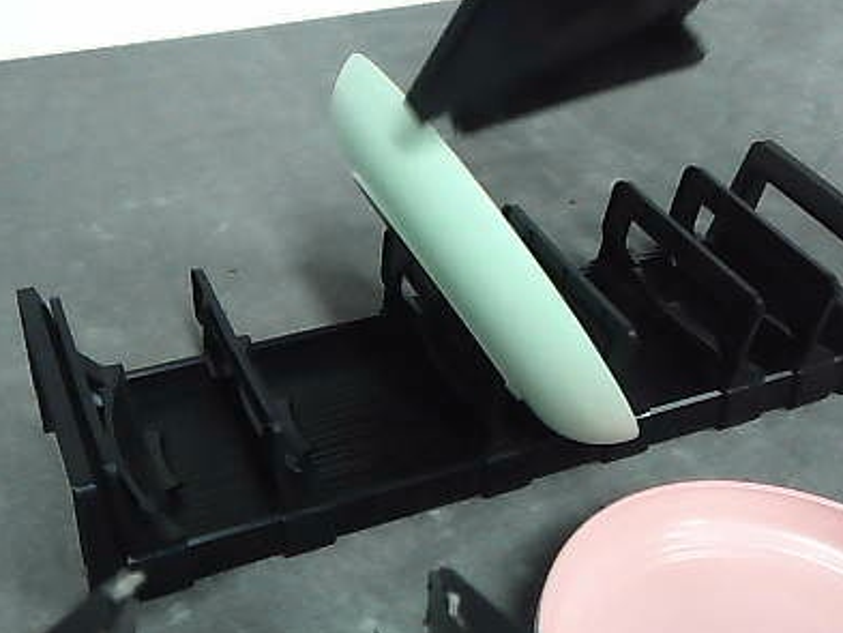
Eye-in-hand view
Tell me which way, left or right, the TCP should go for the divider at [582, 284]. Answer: right
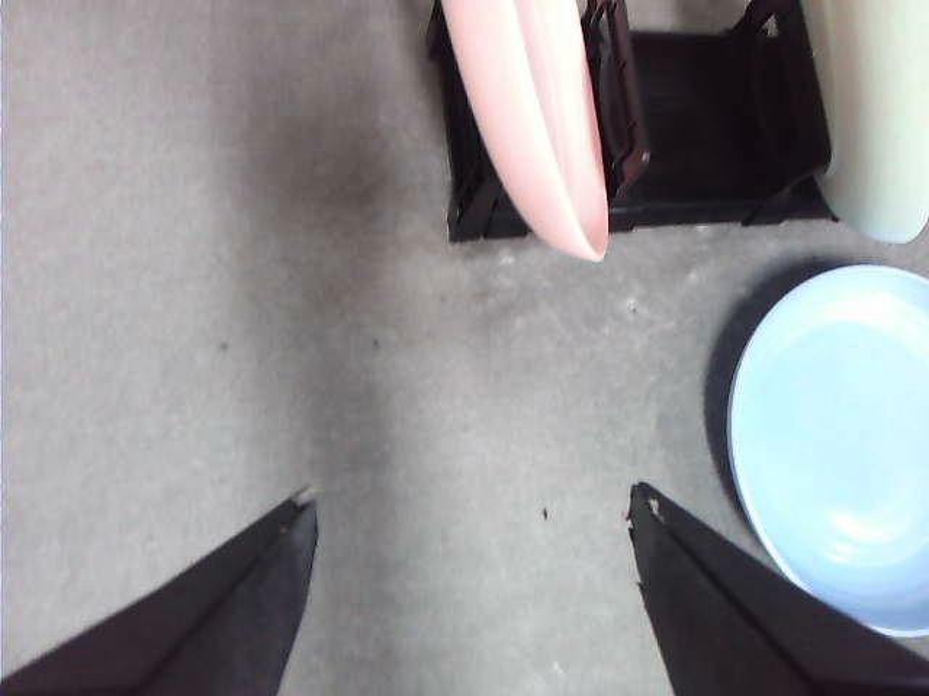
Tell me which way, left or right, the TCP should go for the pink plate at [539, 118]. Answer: right
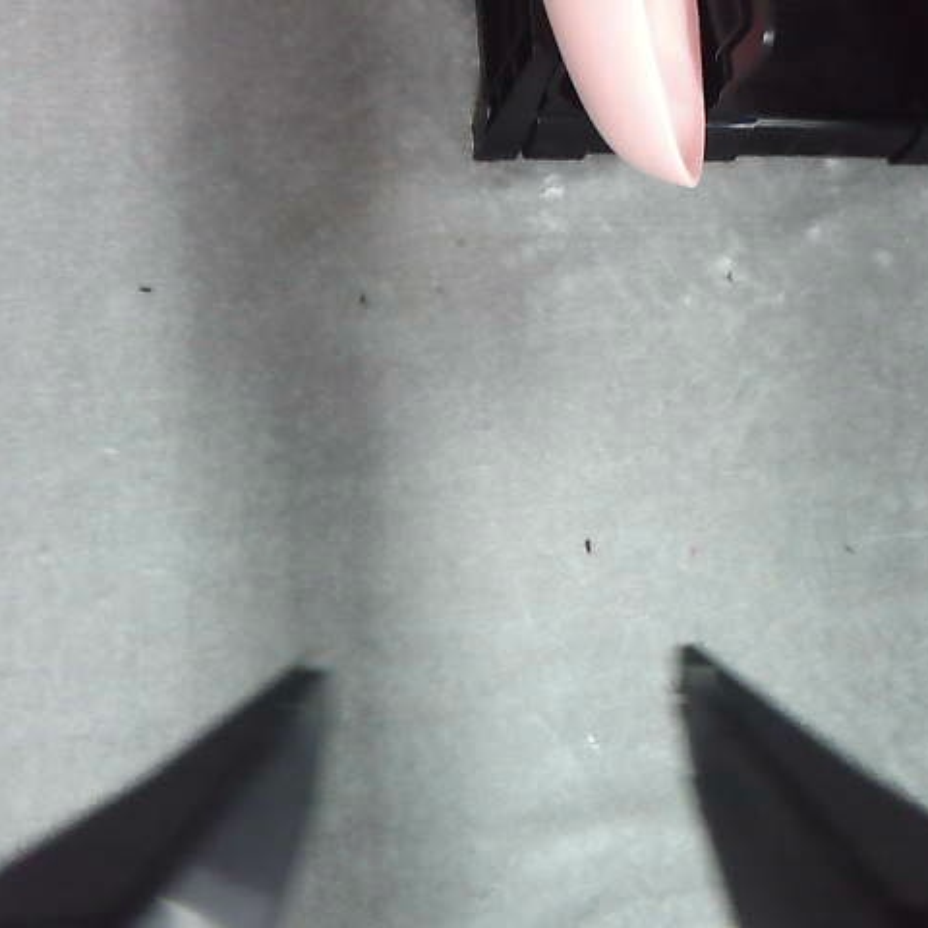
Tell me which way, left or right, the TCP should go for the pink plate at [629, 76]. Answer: right
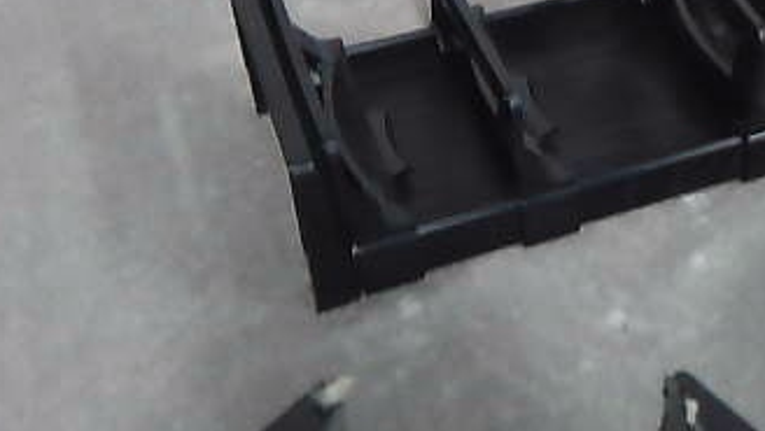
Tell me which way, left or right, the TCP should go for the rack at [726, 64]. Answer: right
